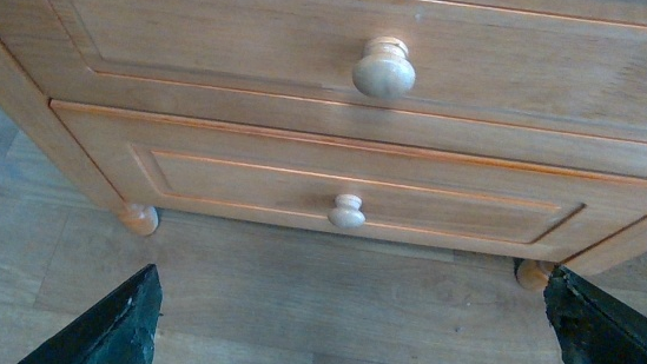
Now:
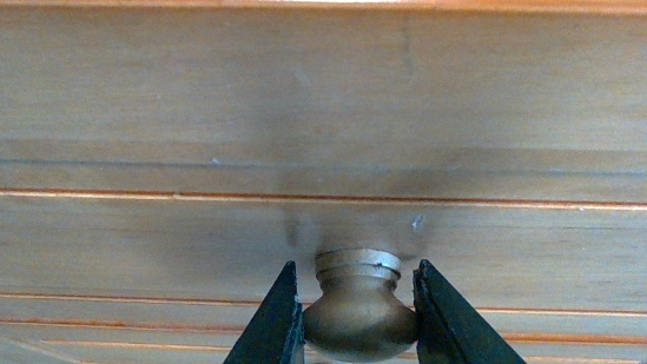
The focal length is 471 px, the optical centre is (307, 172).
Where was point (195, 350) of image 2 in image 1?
[256, 162]
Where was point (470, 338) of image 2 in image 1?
on the gripper
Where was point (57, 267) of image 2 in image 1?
[222, 34]
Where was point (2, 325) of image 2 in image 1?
[144, 114]
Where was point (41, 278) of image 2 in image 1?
[206, 48]
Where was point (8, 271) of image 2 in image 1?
[193, 37]
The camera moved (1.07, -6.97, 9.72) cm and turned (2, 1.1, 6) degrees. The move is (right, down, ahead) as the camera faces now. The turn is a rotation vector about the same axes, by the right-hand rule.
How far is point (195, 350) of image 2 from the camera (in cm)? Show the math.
In image 1: (256, 162)
Lens distortion: small
Corrected for the turn = (256, 162) rotated by (-2, -1.1, -6) degrees = (247, 184)
Disparity in y = 184 - 350 = -166 px
Pixels from centre = 184 - 172 = 12 px
Depth = (focal length × move down - pixels from centre × move ahead) / disparity = (471 × (-6.97) - 12 × 9.72) / (-166) = (-3282.87 - 116.64) / (-166) = -3399.51 / (-166) = 20.5 cm
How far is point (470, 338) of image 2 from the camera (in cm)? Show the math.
In image 1: it moves with the camera, so can't triangulate
Estimated depth ≈ 7.4 cm
